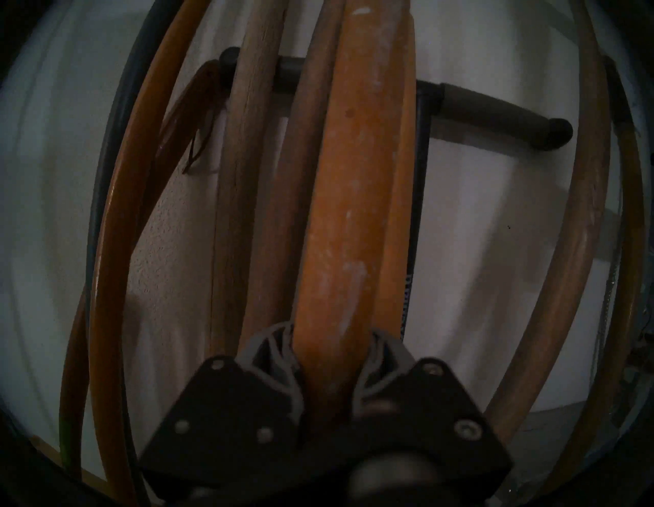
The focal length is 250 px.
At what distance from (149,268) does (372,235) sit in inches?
10.91

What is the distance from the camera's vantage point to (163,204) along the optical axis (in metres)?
0.255

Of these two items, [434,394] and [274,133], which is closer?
[434,394]

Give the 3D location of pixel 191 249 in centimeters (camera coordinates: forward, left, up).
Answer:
(26.2, 14.4, -0.1)

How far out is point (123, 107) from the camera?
0.163 meters

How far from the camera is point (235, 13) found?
231 mm

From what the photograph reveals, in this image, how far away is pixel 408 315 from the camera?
0.287 metres

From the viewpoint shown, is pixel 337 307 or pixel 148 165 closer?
pixel 337 307

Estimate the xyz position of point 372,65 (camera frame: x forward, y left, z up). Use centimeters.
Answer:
(8.7, -1.9, 6.9)

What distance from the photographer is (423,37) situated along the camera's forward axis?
9.64 inches

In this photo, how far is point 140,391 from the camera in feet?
0.923

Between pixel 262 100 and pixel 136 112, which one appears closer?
pixel 136 112

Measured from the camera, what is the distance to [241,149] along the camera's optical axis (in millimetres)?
178

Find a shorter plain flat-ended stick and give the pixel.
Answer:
[400,212]

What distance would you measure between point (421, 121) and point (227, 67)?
184 mm

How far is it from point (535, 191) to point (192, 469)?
394 millimetres

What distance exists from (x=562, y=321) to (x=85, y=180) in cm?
47.9

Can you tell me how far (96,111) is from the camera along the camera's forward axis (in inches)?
9.20
